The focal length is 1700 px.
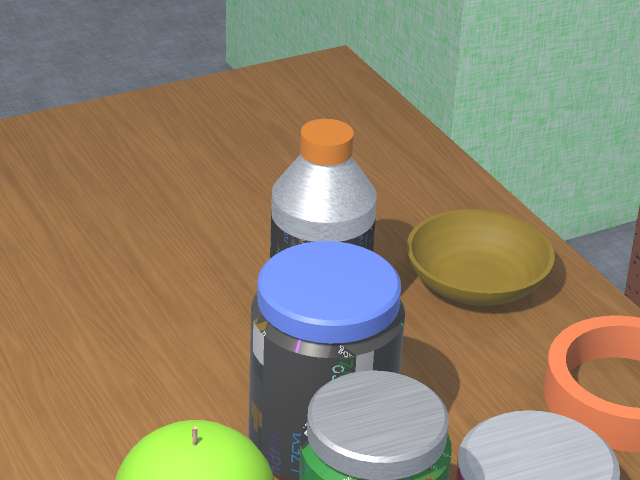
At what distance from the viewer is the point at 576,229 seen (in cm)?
267.6

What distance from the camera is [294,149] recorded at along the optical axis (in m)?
1.208

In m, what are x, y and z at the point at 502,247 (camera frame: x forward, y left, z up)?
(1.100, -0.118, -0.005)

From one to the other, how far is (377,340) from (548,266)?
0.219 meters

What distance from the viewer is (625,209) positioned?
270.7 centimetres

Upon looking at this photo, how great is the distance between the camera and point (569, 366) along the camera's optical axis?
1006mm

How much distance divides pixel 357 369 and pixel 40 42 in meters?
2.397

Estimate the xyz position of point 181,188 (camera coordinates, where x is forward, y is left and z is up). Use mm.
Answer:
(1160, 94, 35)

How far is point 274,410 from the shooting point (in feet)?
2.932

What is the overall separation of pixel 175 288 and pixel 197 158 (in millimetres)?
156

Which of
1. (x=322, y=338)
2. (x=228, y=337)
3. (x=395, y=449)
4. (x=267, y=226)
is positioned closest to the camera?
(x=395, y=449)

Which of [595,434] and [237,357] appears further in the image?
[237,357]

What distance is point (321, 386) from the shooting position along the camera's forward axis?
0.872m

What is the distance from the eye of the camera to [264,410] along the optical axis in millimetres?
901

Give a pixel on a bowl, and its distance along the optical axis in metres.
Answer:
[480, 256], 1.099 metres

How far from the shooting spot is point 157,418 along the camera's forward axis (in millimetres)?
960

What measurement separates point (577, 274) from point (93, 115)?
37.7 cm

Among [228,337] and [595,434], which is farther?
[228,337]
